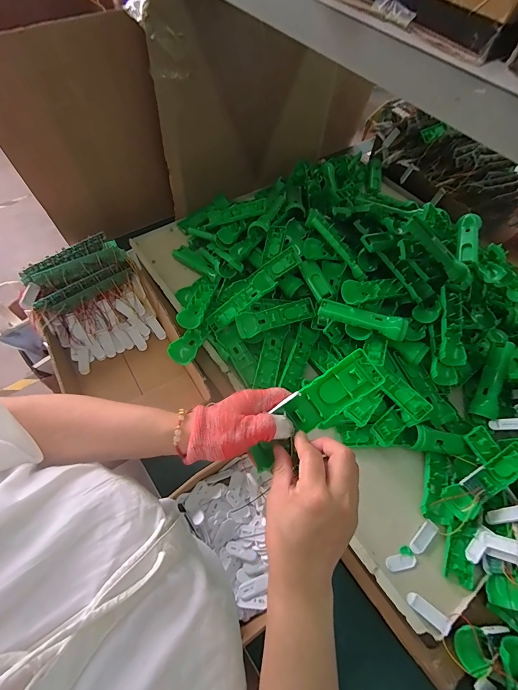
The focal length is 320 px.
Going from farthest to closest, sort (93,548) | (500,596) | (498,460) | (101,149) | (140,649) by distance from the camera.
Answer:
(101,149), (498,460), (500,596), (93,548), (140,649)

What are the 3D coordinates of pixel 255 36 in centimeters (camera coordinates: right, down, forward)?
(-0.5, -54.2, 55.9)

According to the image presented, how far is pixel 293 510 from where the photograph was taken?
24.7 cm

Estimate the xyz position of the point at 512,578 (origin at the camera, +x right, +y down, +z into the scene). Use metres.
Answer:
(0.343, 0.317, 0.433)

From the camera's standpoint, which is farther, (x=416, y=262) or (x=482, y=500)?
(x=416, y=262)

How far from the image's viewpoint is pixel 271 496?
27.6cm

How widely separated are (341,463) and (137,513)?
172mm

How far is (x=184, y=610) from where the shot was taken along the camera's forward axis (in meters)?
0.23

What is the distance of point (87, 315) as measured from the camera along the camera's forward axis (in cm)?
64.9

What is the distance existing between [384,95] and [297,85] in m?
0.50

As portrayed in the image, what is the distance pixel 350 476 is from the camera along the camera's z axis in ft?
0.86

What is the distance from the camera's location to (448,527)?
0.50 meters

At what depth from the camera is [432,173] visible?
2.750 ft

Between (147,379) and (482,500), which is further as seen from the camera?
(147,379)

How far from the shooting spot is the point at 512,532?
45.9 cm

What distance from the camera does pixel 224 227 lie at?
0.71 meters

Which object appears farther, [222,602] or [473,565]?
[473,565]

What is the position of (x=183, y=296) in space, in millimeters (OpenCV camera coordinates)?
(-167, -107, 706)

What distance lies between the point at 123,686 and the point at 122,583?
0.158 feet

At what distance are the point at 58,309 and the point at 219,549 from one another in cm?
50.8

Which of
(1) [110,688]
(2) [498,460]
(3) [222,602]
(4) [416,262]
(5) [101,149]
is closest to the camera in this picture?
(1) [110,688]

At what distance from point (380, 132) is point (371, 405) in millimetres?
815

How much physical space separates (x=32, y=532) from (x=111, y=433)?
0.10 m
